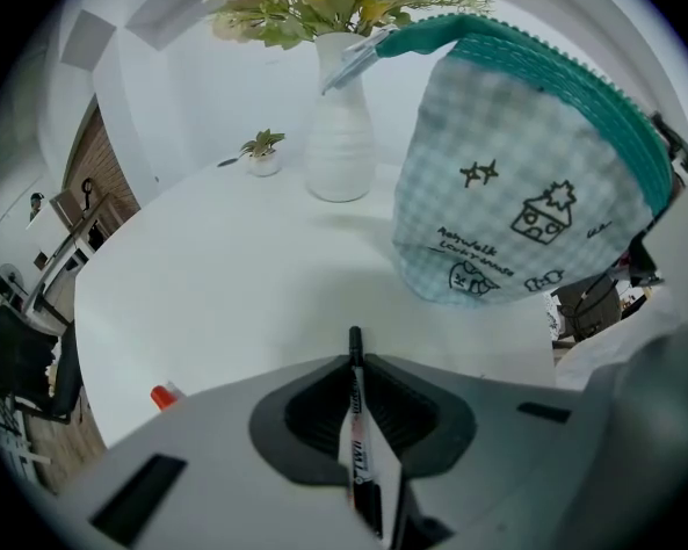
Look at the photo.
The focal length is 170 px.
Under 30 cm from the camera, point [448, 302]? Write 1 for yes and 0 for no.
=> 1
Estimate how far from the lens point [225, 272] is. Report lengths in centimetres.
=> It's about 15.7 cm away.
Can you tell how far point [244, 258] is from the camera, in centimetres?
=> That's 16.9 cm.
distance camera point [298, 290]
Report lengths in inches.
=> About 5.7 in.
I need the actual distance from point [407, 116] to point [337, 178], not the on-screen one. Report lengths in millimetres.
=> 431 mm
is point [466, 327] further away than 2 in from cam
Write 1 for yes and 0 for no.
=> 1
